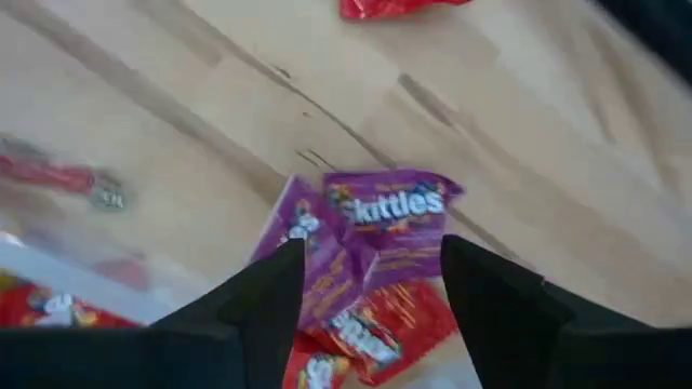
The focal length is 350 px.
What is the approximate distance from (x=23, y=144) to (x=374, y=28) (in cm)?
20.1

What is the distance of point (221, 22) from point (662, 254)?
305 mm

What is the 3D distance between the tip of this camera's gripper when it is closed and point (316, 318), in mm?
99

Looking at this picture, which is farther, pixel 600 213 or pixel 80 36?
pixel 600 213

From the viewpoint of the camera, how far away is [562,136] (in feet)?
0.684

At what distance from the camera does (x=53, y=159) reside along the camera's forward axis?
0.190 meters

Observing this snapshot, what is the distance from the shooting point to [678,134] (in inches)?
8.45

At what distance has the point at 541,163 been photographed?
0.210 meters

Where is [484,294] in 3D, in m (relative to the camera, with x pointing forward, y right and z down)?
(0.079, 0.032, 0.022)

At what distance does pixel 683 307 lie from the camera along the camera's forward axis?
0.760 feet

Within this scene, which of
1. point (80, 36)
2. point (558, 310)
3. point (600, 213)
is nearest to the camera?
point (558, 310)

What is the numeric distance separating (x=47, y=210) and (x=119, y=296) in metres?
0.062

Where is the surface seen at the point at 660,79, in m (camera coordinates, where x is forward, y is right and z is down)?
(0.208, 0.190, -0.070)

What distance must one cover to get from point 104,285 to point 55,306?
0.028m

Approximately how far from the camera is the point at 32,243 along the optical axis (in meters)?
0.196

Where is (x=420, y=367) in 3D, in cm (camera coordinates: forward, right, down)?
(22.2, 4.8, 10.9)

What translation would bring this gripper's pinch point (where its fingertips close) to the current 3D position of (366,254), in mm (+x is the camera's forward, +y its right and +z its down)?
(80, 1, 13)

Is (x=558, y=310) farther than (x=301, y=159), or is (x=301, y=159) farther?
(x=301, y=159)

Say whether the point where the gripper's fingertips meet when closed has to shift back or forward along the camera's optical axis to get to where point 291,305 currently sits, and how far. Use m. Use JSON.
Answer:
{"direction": "back", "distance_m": 0.024}

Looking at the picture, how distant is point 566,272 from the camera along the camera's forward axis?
8.72 inches

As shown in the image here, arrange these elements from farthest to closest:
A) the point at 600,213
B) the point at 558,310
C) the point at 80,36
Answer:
the point at 600,213
the point at 80,36
the point at 558,310

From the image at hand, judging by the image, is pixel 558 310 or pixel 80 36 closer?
pixel 558 310

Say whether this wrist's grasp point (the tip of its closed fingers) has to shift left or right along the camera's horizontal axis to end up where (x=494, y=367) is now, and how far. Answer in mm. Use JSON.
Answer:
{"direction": "right", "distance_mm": 23}

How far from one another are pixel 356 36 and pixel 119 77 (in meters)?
0.130

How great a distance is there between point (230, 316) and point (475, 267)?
0.056 m

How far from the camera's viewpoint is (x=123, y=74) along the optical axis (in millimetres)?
187

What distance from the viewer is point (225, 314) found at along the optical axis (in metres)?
0.060
